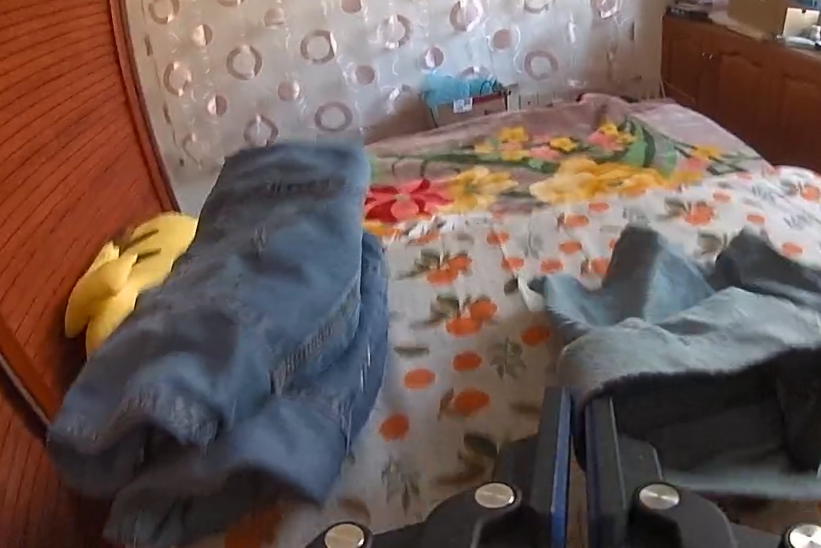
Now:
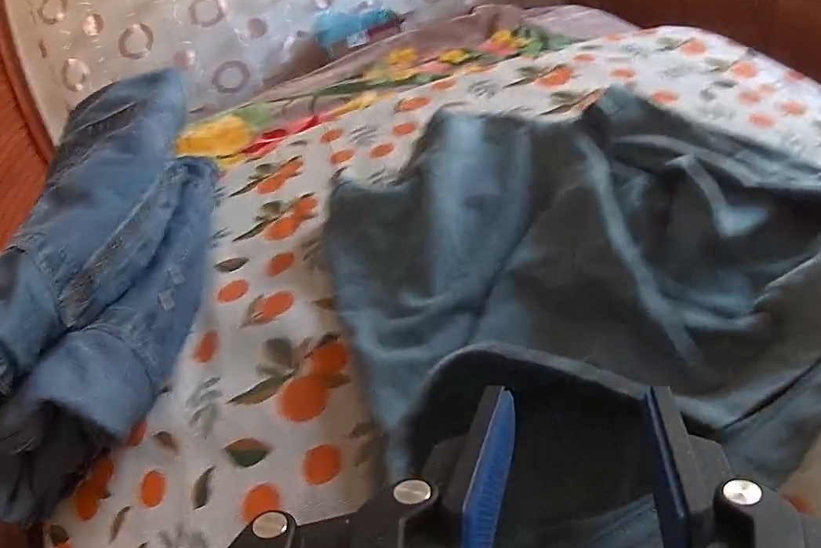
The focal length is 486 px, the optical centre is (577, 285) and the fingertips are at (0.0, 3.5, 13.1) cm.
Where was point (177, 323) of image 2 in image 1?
[366, 400]
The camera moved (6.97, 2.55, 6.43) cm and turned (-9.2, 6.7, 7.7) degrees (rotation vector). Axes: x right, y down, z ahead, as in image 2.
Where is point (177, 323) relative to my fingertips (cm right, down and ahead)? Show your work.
Match in image 1: (366, 400)
Lens distortion: too large to triangulate
Depth by eye ≈ 20.2 cm
Right of the camera ≈ -22.3 cm
Down from the camera ≈ 2.1 cm
From the fingertips = (right, down, depth) - fingertips = (-22.3, 2.1, 20.2) - (0.0, 3.5, 13.1) = (-22.3, -1.4, 7.1) cm
Between the fingers? no
